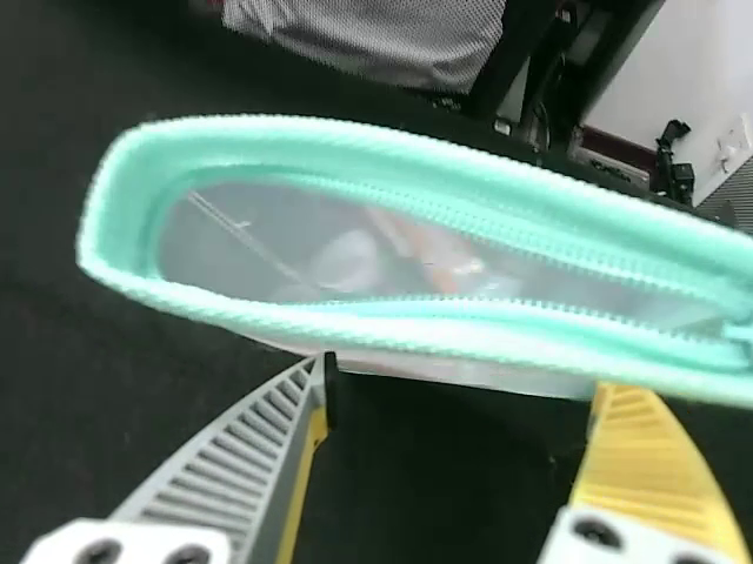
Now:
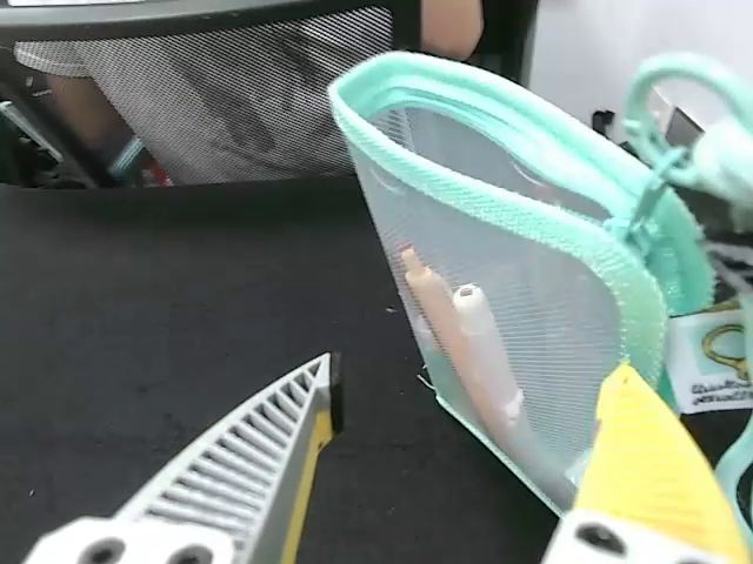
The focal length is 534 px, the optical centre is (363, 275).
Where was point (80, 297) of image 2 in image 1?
[98, 146]
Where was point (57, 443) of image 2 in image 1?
[24, 305]
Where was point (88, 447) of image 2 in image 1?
[58, 323]
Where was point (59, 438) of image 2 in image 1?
[28, 301]
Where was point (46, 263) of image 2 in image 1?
[72, 89]
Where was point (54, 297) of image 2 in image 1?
[70, 134]
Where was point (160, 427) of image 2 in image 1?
[142, 332]
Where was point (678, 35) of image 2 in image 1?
out of view
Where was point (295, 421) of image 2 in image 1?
on the gripper
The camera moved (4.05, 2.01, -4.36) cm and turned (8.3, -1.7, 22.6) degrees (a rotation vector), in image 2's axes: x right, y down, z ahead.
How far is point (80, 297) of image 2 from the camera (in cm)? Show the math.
In image 1: (98, 146)
Lens distortion: small
Without the rotation = (98, 146) rotated by (-8.3, 1.7, -22.6) degrees = (106, 330)
Parallax in y = 330 - 297 = 33 px
Pixels from centre = 330 - 275 = 55 px
Depth = (focal length * move down - pixels from centre * move ahead) / parallax = (534 * 2.01 - 55 * (-4.36)) / 33 = (1073.34 - (-239.8)) / 33 = 1313.14 / 33 = 39.8 cm
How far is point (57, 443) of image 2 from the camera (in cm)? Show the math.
In image 1: (24, 305)
Lens distortion: small
Without the rotation = (24, 305) rotated by (-8.3, 1.7, -22.6) degrees = (87, 509)
Parallax in y = 509 - 443 = 66 px
Pixels from centre = 509 - 275 = 234 px
Depth = (focal length * move down - pixels from centre * move ahead) / parallax = (534 * 2.01 - 234 * (-4.36)) / 66 = (1073.34 - (-1020.24)) / 66 = 2093.58 / 66 = 31.7 cm
